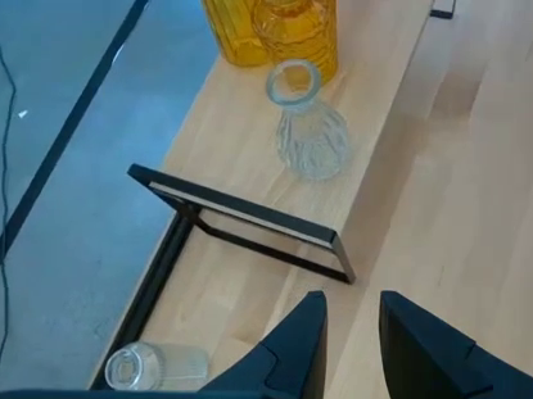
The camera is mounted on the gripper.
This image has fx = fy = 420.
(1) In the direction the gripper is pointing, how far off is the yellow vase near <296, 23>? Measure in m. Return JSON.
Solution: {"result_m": 0.283}
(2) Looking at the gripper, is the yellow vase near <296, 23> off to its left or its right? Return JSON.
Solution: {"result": "left"}
